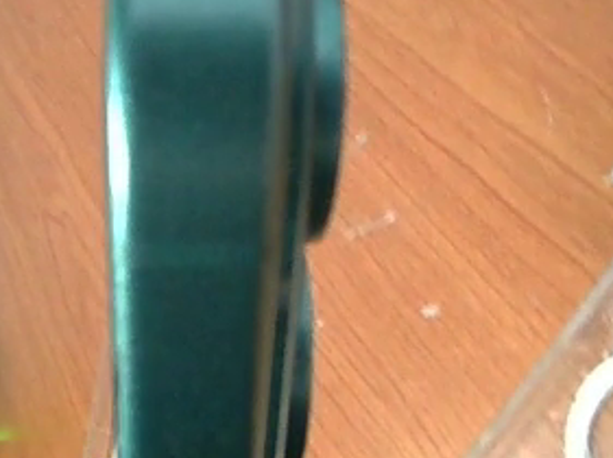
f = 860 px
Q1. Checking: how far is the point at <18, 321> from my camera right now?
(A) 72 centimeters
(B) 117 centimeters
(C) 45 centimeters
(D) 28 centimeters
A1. C

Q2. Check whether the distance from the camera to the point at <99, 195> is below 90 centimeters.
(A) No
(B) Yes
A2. B

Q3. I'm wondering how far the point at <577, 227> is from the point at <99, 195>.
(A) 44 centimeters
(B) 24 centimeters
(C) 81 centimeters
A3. B

